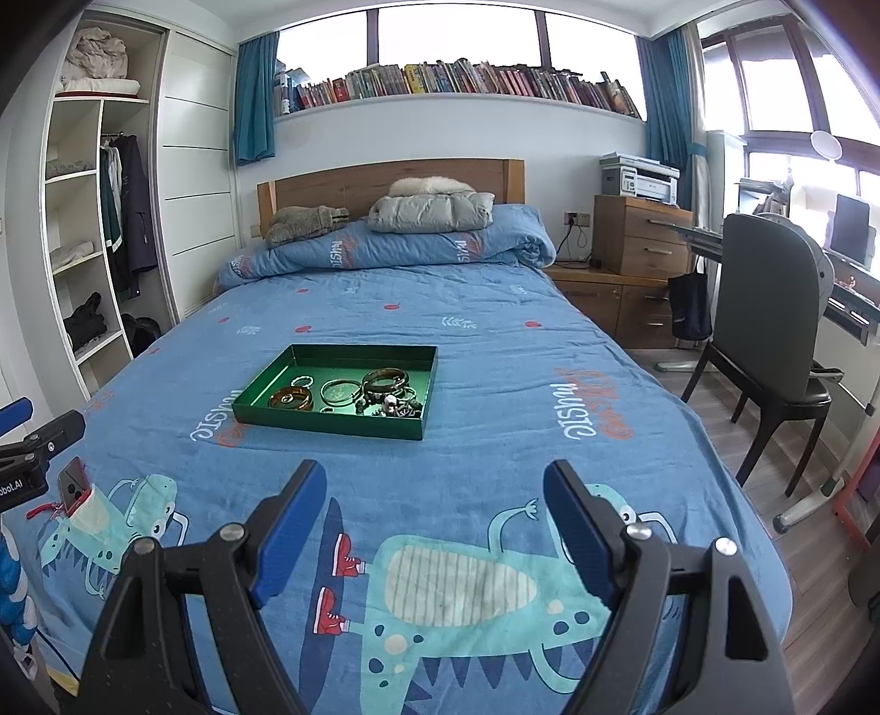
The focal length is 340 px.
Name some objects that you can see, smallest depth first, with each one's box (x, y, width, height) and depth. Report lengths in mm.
- bracelet: [268, 386, 46, 25]; 513 mm
- bracelet: [361, 367, 48, 28]; 564 mm
- green tray: [232, 344, 205, 96]; 626 mm
- black bag: [668, 270, 44, 71]; 1298 mm
- white printer: [600, 152, 80, 53]; 1348 mm
- wooden drawer cabinet: [593, 195, 99, 84]; 1433 mm
- wooden drawer cabinet: [556, 280, 66, 57]; 1593 mm
- wooden drawer cabinet: [615, 286, 60, 62]; 1614 mm

